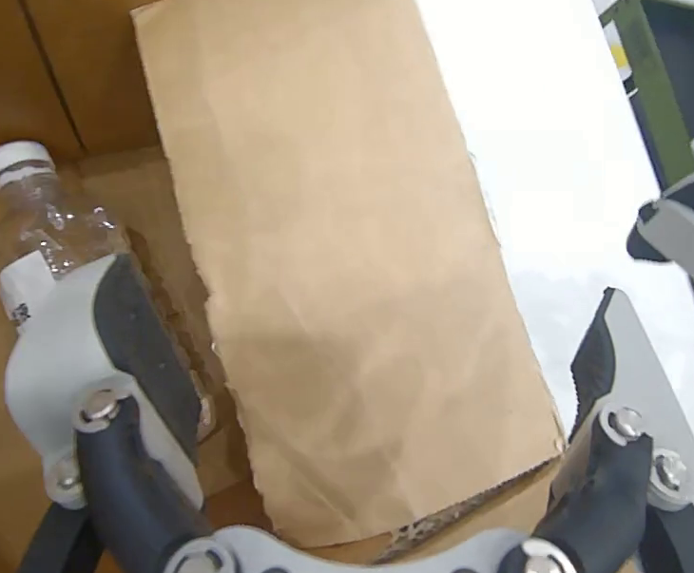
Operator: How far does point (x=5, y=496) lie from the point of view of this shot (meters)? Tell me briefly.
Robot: Depth: 0.260 m.
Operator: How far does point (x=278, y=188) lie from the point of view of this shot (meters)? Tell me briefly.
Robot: Depth: 0.188 m.
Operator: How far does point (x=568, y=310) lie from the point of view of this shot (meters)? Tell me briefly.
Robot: Depth: 0.404 m.
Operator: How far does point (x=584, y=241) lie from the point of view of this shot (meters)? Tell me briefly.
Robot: Depth: 0.425 m.
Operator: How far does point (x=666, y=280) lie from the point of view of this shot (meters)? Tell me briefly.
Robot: Depth: 0.454 m.
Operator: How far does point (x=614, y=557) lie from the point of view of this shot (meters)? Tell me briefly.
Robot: Depth: 0.064 m.
